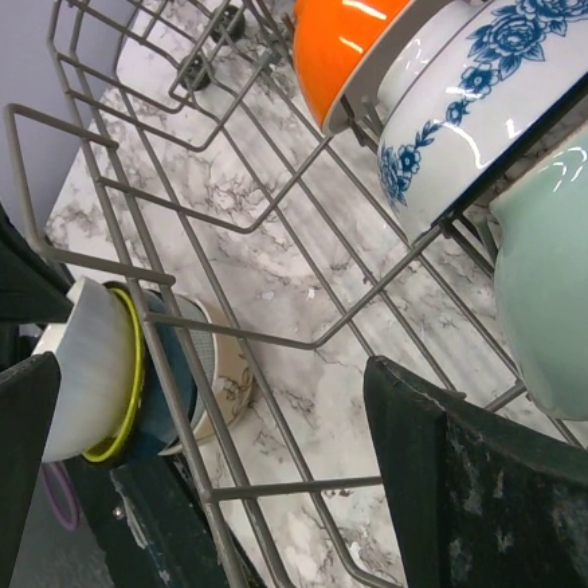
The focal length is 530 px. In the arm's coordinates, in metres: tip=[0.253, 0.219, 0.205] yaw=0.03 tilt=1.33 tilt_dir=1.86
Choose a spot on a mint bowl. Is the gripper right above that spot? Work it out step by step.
Mint bowl: at (573, 297)
Where the gripper would land: (482, 420)
Error right in the picture ≈ 0.078 m
Error up in the picture ≈ 0.018 m
Picture right, in the arm's axes = (cos(yaw), sin(yaw)) = (cos(0.03), sin(0.03)) = (1.000, 0.030)
Picture up, in the arm's axes = (-sin(yaw), cos(yaw)) = (-0.030, 1.000)
Move = error right × picture right + error up × picture up = 0.078 × (1.000, 0.030) + 0.018 × (-0.030, 1.000) = (0.077, 0.020) m
Target = tip + move = (0.253, 0.219) + (0.077, 0.020) = (0.330, 0.239) m
Distance to move = √(0.077² + 0.020²) = 0.080 m
Lined up (within 0.02 m)? 0.080 ≥ 0.02, so no
